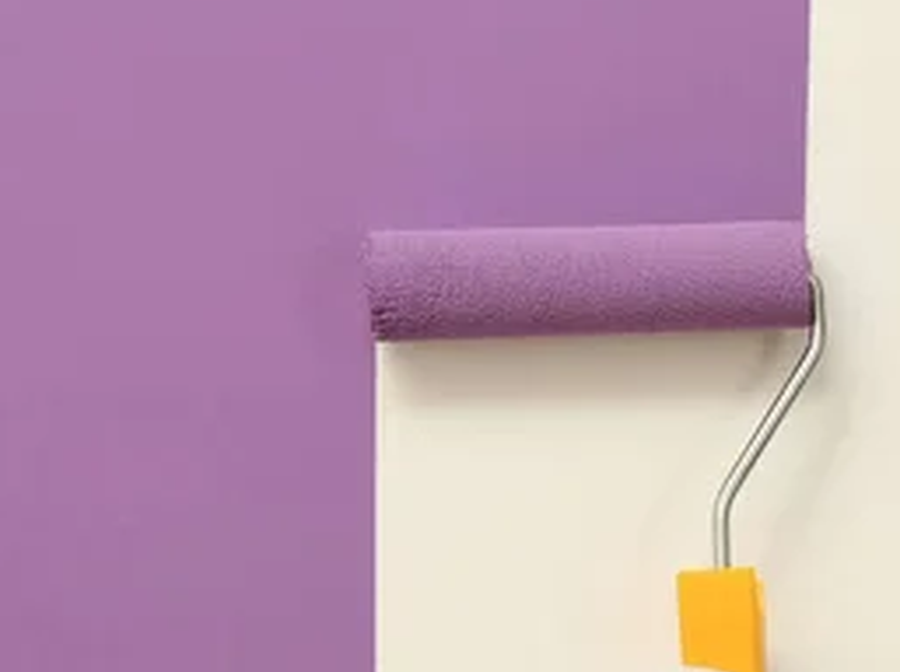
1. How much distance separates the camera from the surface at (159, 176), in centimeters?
73.0 cm
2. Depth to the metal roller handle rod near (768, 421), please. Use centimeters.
72.4 cm
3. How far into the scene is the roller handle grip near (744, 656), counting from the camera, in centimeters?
71.3 cm
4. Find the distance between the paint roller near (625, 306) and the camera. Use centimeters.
71.2 cm
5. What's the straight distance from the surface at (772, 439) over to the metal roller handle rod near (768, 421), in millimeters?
15 mm
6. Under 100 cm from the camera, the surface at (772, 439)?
Yes
